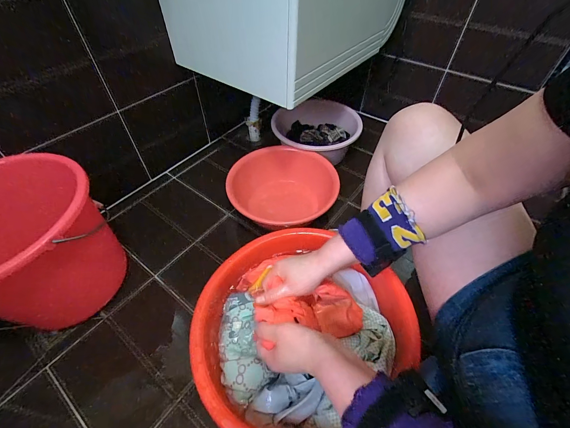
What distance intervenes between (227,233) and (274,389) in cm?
56.1

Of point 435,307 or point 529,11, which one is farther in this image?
point 529,11

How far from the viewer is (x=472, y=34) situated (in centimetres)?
91.4

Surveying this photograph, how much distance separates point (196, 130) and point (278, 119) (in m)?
0.383

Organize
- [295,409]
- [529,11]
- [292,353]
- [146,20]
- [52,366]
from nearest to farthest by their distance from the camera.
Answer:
[292,353] → [295,409] → [52,366] → [146,20] → [529,11]

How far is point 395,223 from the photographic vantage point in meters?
0.364

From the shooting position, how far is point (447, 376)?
369mm

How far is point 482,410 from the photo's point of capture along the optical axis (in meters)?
0.290

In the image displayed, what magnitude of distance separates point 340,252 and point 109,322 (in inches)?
28.00

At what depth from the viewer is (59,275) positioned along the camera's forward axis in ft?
2.290

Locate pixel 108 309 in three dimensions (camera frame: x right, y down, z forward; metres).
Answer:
(-0.488, 0.263, 0.767)

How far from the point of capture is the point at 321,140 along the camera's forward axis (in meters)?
1.087

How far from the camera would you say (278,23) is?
2.147 feet

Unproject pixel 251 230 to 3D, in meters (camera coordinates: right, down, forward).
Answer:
(-0.112, 0.055, 0.936)

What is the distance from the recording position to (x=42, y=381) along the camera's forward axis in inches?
25.75

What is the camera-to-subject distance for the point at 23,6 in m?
0.627

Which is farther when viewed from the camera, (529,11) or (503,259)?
(529,11)

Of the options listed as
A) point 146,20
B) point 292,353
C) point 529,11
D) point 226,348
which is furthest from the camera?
point 529,11

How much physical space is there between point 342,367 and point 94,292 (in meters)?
0.736

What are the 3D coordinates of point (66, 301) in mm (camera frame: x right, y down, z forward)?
(-562, 224, 714)

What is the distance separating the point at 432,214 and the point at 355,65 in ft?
2.392

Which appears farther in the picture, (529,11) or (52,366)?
(529,11)

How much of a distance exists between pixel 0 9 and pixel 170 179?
0.602 metres
